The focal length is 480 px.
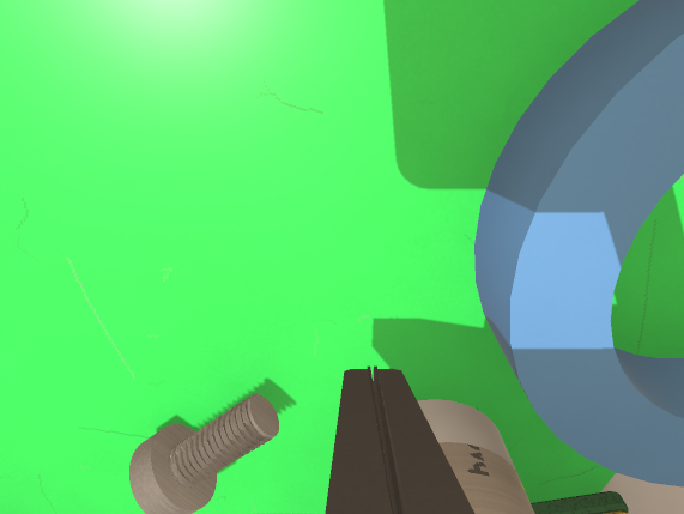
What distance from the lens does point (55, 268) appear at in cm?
11.4

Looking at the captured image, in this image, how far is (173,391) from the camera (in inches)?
5.20

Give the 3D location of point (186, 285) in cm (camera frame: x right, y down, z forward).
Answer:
(-3.8, 0.7, 11.7)

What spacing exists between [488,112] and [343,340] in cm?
6.5

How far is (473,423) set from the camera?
13.2cm

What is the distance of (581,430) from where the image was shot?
0.361ft

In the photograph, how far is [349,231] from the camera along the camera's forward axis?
0.369 feet

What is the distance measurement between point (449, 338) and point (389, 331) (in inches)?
0.63

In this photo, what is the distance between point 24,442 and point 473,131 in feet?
0.490

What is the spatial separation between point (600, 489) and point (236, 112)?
156 millimetres

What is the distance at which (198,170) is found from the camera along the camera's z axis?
104 mm

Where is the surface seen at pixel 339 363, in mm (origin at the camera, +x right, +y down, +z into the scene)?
(-1, 28, 130)

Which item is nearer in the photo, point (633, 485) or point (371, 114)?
point (371, 114)

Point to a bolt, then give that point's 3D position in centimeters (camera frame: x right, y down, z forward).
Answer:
[189,461], at (-3.8, 5.2, 12.2)

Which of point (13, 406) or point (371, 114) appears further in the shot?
point (13, 406)

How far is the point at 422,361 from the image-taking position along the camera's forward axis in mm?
130

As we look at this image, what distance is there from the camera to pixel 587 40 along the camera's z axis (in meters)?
0.096
